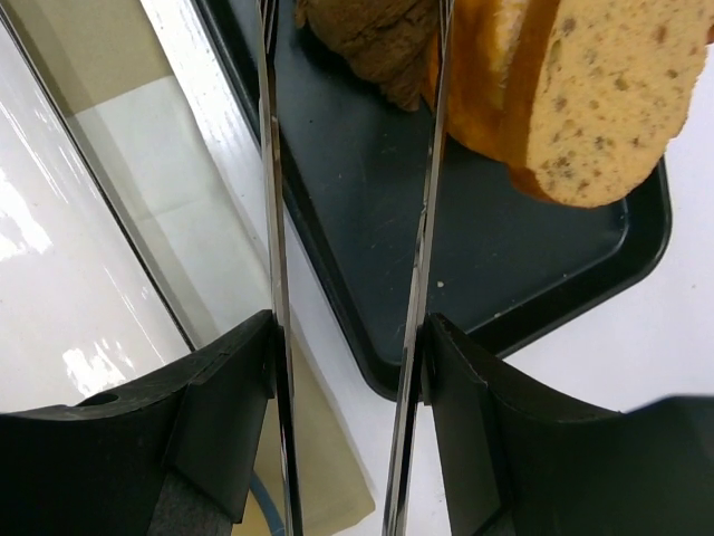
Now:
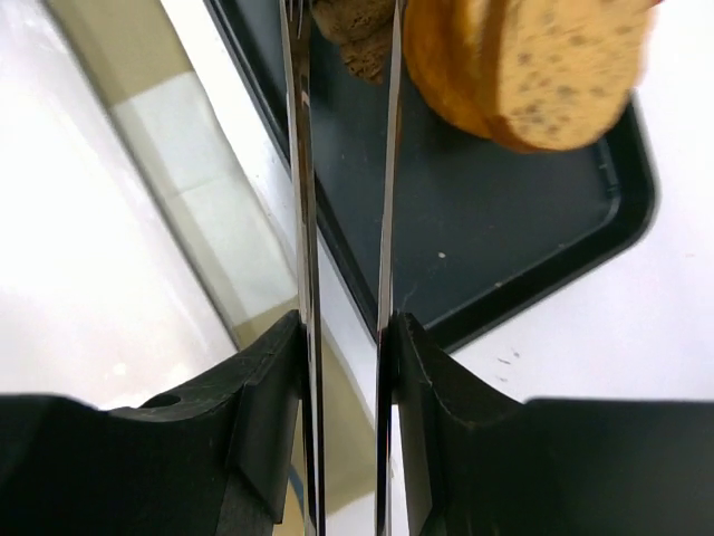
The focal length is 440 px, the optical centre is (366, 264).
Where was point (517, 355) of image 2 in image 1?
hidden
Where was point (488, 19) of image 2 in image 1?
[517, 48]
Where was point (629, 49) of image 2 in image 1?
[675, 96]
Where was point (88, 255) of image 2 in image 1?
[46, 284]
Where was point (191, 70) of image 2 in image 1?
[170, 76]
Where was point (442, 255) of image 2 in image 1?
[440, 284]
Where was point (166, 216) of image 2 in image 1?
[137, 242]
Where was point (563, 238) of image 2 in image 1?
[568, 268]
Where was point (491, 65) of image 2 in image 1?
[520, 107]
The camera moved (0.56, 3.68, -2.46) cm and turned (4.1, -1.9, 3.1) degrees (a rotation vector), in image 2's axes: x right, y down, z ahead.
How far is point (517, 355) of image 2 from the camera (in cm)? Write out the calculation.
Match in image 1: hidden, so can't triangulate
Depth ~ 33.4 cm
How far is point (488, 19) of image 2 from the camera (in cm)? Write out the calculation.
Match in image 1: (517, 48)
Lens distortion: small
With the camera's turn undone = (517, 48) rotated by (-4.1, 1.9, -3.1) degrees = (517, 76)
Disparity in y = 76 - 19 = 57 px
Pixels from centre = 76 - 264 = -188 px
Depth = (focal length * move down - pixels from centre * move ahead) / disparity = (440 * 3.68 - (-188) * (-2.46)) / 57 = (1619.2 - 462.48) / 57 = 1156.72 / 57 = 20.3 cm
